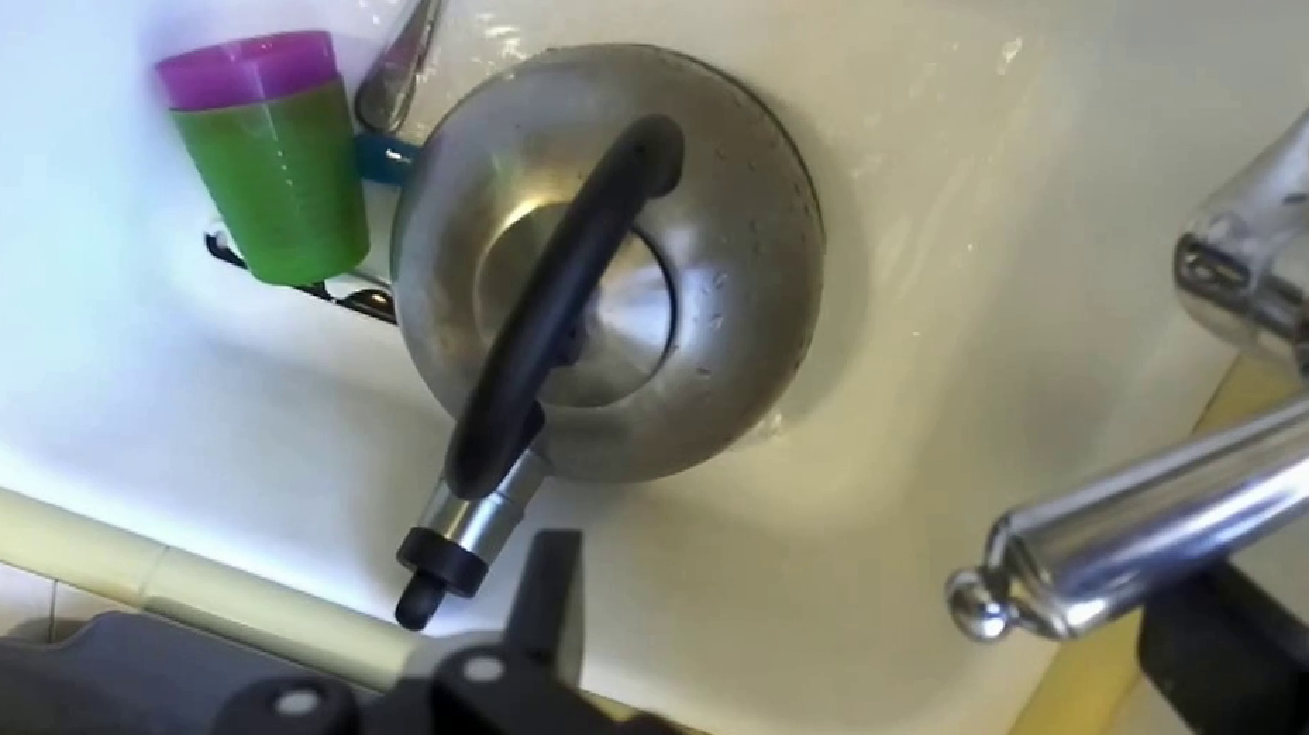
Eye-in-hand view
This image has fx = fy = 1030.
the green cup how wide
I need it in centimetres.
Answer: roughly 6.2 centimetres
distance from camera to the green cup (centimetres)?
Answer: roughly 44.9 centimetres
